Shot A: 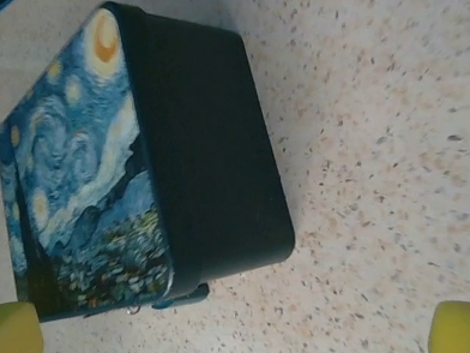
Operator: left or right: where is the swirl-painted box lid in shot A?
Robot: Left
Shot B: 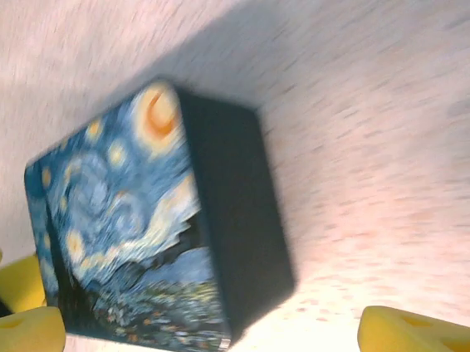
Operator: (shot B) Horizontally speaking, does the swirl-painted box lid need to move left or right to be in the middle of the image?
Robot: Right
